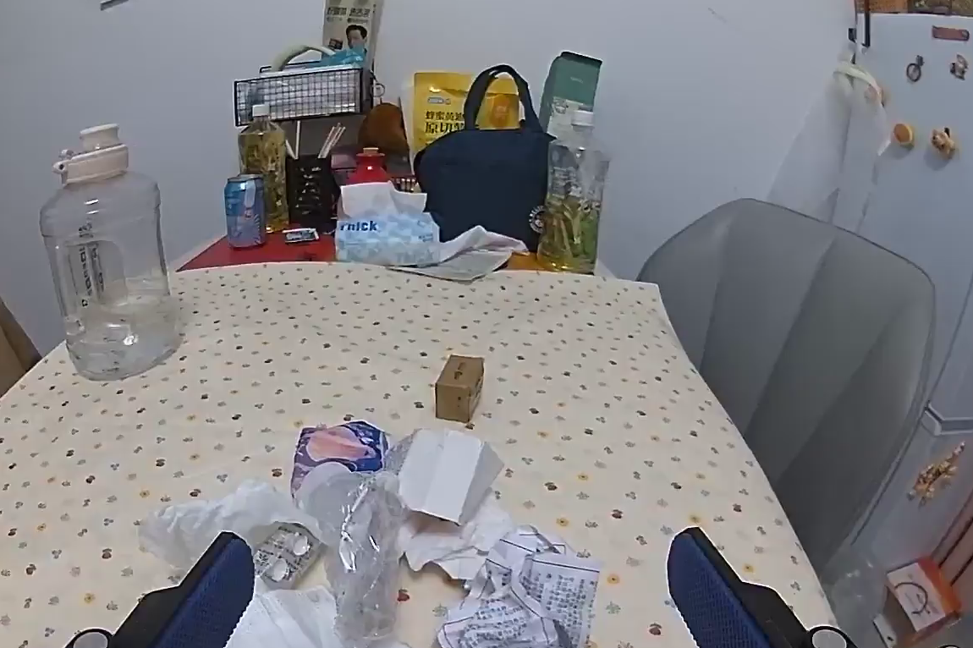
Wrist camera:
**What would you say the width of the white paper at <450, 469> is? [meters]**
Around 0.045 m, I'd say.

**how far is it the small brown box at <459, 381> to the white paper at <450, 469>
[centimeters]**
About 12.9 cm, straight-line.

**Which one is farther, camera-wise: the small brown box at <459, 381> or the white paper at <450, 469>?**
The small brown box is further.

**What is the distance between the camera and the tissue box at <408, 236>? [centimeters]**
That's 66.3 cm.

